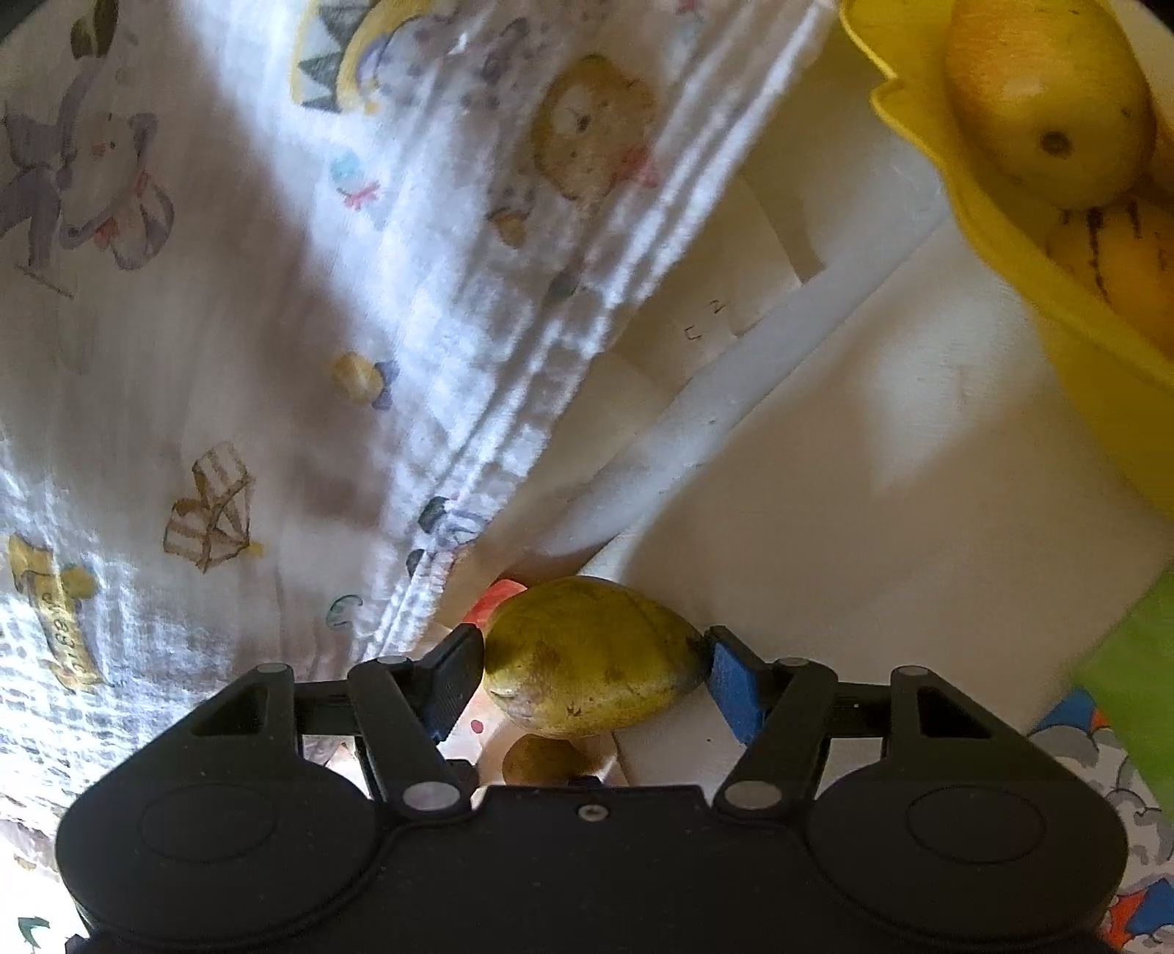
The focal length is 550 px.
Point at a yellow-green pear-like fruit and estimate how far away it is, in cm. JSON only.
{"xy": [587, 660], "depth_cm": 12.7}
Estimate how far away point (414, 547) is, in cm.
15.3
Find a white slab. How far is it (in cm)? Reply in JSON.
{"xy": [843, 478], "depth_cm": 15.7}
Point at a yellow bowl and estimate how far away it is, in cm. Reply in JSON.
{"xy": [990, 243], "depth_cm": 5.0}
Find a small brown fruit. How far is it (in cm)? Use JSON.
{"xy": [539, 759], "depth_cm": 17.0}
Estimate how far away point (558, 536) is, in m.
0.206
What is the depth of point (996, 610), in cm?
11.2
